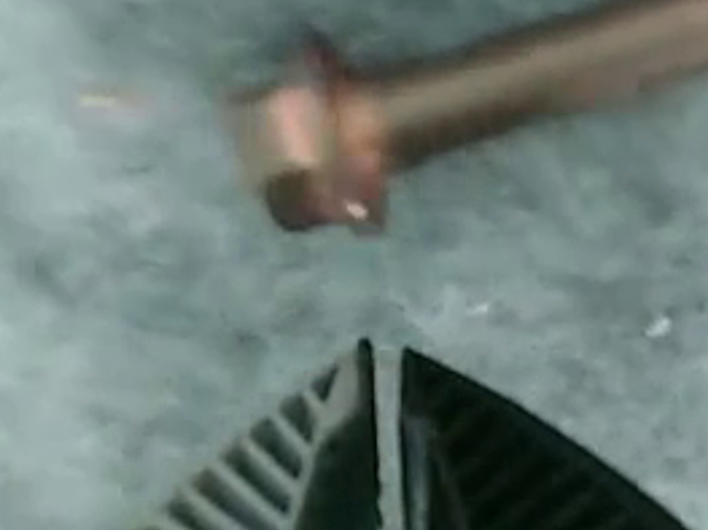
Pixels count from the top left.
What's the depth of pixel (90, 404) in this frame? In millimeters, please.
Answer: around 169 mm
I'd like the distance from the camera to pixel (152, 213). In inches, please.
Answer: around 6.1 in
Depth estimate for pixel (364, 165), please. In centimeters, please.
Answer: around 14.0 cm
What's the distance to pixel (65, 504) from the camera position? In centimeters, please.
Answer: around 17.7 cm
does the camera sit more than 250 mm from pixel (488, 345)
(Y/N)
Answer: N
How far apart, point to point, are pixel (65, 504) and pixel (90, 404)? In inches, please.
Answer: around 0.7 in
